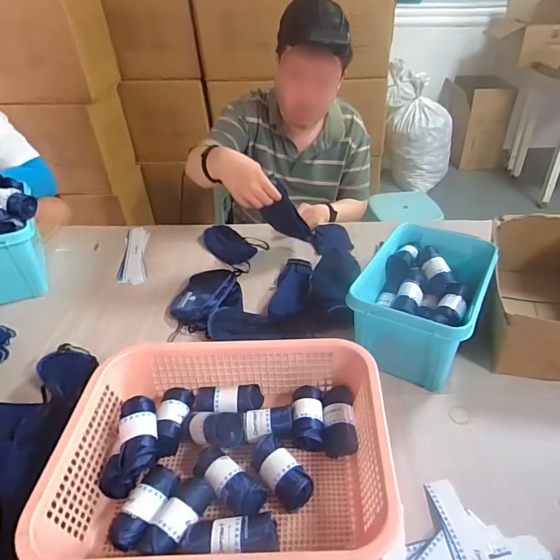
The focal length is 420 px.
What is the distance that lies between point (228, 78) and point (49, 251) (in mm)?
1519

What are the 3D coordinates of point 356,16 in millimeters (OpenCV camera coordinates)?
(387, -1294, 2091)

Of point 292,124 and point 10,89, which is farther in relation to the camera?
point 10,89

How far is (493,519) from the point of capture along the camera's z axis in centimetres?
50.7

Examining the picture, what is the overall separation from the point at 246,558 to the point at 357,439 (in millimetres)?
221

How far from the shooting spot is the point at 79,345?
2.724ft

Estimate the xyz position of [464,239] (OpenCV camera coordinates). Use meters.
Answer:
(0.346, -0.074, 0.756)

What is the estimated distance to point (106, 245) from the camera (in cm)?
113.2

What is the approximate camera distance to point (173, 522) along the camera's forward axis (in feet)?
1.623

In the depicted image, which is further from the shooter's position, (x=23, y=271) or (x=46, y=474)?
(x=23, y=271)

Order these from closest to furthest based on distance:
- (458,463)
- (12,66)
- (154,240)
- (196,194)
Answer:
1. (458,463)
2. (154,240)
3. (12,66)
4. (196,194)

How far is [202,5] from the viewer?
6.973 ft

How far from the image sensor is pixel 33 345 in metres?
0.834

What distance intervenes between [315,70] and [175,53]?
1522mm

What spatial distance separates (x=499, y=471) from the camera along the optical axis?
0.542 meters

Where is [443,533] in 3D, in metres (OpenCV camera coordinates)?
(0.201, 0.311, 0.489)

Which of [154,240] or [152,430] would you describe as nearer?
[152,430]

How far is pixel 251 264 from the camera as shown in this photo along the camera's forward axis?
1014 mm

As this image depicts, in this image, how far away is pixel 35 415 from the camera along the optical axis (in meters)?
0.652

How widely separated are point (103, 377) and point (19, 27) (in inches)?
74.40

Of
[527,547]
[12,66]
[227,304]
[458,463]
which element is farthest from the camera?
[12,66]

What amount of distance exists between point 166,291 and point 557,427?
79.2cm

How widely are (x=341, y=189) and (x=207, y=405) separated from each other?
900mm
